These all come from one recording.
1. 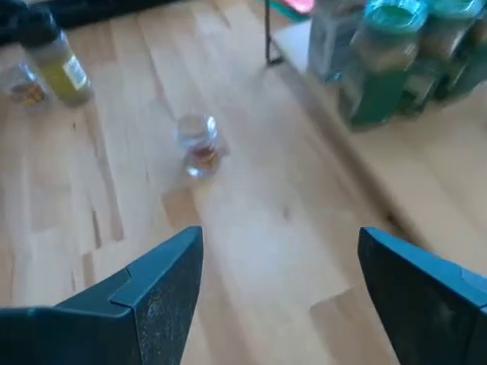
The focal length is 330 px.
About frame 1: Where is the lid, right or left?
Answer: left
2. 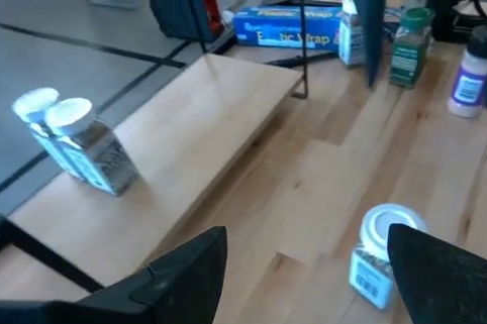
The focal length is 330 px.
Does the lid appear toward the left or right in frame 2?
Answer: right
